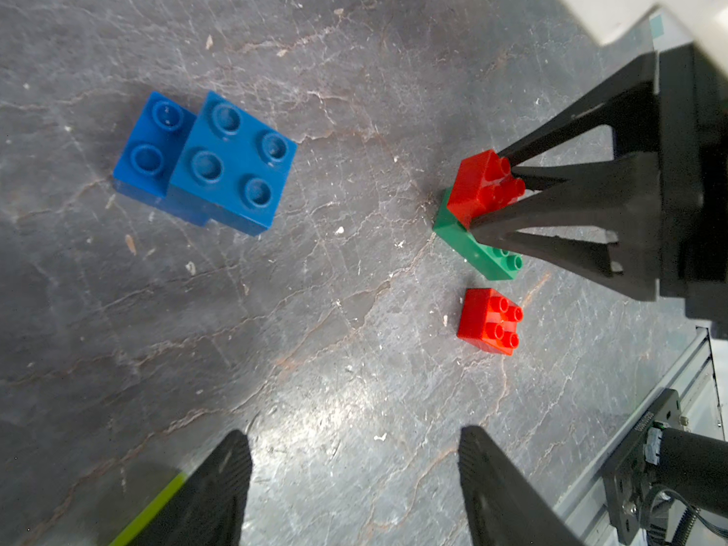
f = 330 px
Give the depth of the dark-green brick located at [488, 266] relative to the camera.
The dark-green brick located at [488, 266] sits about 0.214 m away.
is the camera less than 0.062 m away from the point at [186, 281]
No.
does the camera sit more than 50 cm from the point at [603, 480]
No.
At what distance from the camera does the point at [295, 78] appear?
Depth: 0.158 m.
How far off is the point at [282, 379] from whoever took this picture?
Looks like 0.146 m.
